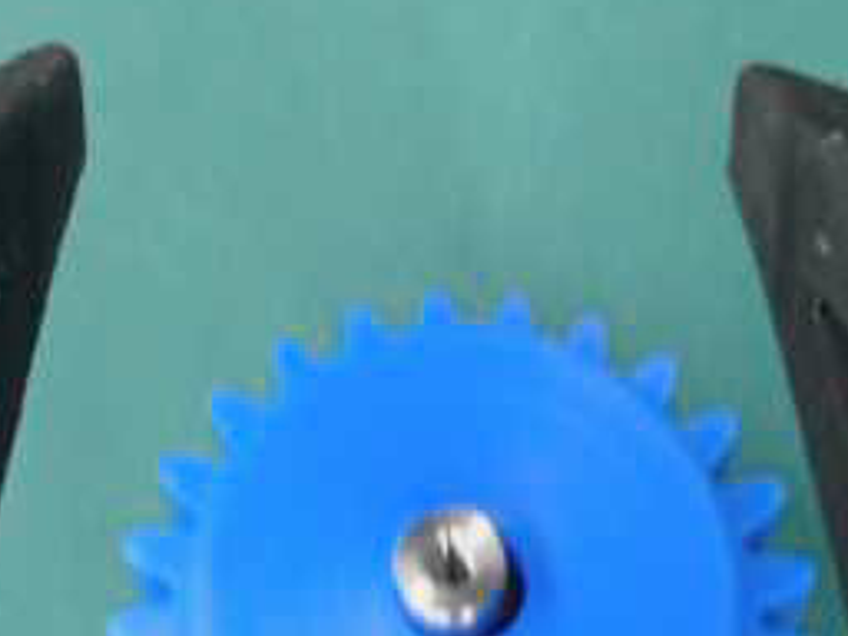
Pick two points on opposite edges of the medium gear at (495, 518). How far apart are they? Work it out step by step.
Actual size ≈ 6.7 cm
Edge pixels: (177, 518), (773, 518)
Size in pixels = 773 - 177 = 596 px
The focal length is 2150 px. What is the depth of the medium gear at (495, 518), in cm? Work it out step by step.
Distance = focal length * actual size / size in pixels = 2150 * 6.7 / 596 = 24.2 cm
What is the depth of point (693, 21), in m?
0.315
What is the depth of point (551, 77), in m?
0.311
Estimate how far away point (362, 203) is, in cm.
30.2
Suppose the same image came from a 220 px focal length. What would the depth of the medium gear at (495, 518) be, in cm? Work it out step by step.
Distance = focal length * actual size / size in pixels = 220 * 6.7 / 596 = 2.5 cm
